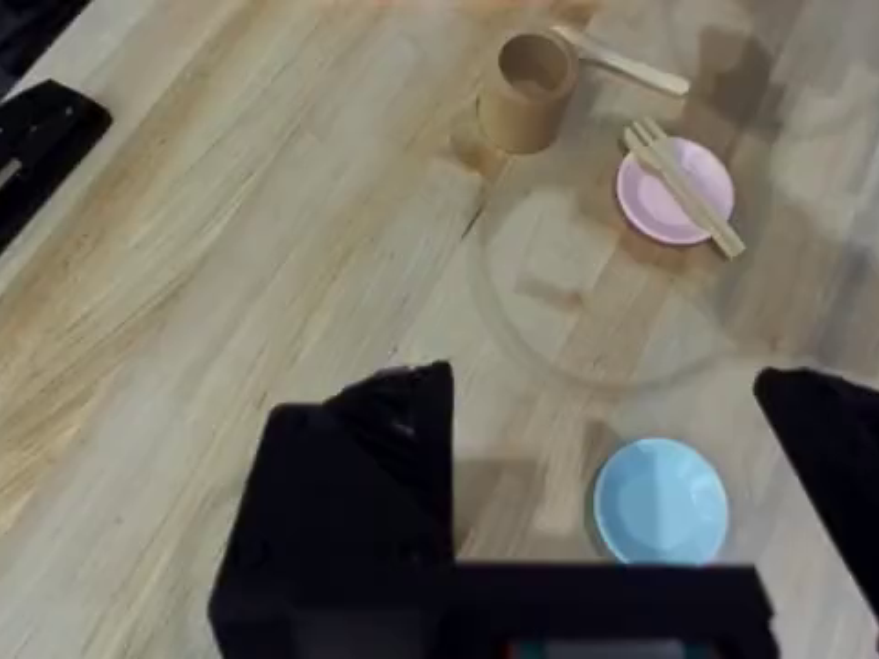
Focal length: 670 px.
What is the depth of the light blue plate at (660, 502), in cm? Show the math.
Physical size ≈ 8.1 cm
Edge pixels: (592, 501), (727, 501)
Size in pixels = 727 − 592 = 135 px
Depth = focal length × physical size / size in pixels = 670 × 8.1 / 135 = 40.2 cm
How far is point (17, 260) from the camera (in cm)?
41.6
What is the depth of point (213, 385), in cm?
40.2
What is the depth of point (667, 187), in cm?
45.0
